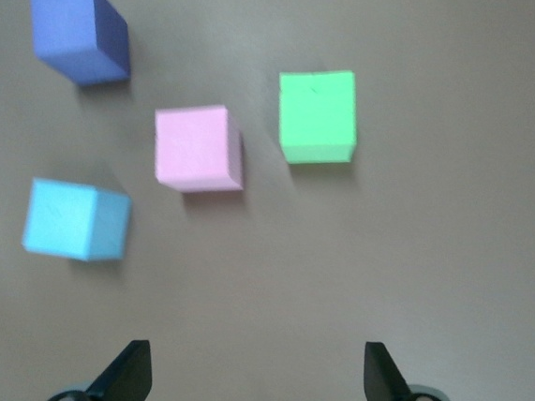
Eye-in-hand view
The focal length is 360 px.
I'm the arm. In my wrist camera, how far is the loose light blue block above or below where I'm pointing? up: 2.2 in
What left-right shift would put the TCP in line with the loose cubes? left: 2.2 in
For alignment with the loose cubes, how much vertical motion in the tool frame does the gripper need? up: 4.4 in
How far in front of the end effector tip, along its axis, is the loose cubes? ~5.9 in
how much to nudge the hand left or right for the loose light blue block left: 6.6 in
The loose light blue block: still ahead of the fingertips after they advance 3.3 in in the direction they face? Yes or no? yes
